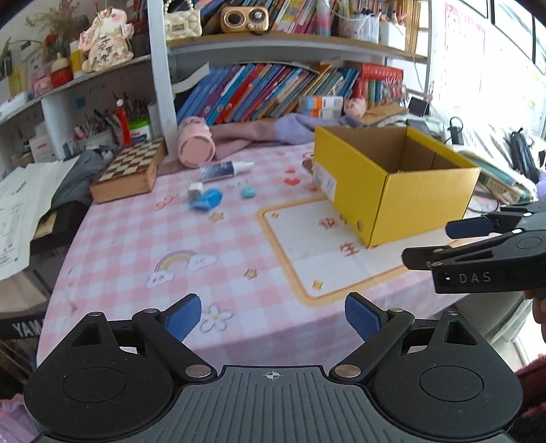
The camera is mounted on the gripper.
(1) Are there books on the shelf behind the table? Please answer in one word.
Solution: Yes
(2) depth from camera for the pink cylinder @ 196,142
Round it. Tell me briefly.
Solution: Close to 0.52 meters.
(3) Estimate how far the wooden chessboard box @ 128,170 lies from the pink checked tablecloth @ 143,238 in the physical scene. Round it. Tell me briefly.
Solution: Looks like 0.21 meters.
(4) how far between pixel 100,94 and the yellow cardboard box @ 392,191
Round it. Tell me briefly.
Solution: 1.00 meters or so.
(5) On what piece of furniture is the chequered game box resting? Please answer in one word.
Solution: Desk
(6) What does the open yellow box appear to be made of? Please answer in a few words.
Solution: Cardboard
